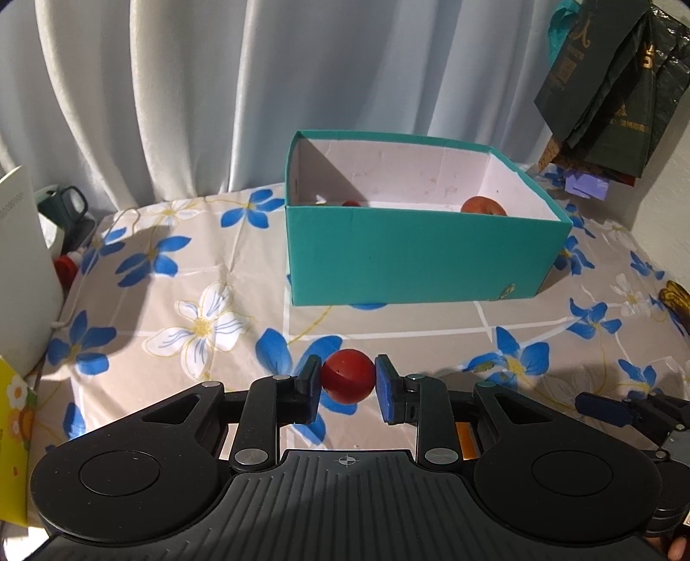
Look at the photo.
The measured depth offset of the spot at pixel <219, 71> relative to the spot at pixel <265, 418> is 25.7 centimetres.
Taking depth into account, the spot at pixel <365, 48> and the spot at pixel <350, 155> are 18.3 centimetres apart.
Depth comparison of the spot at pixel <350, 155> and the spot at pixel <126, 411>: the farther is the spot at pixel <350, 155>.
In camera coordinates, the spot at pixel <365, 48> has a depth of 38.7 centimetres.
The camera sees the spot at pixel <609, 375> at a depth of 25.8 centimetres.
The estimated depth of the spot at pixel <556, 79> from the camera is 38.2 centimetres.
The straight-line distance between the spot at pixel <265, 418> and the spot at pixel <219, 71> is 43.2 centimetres.
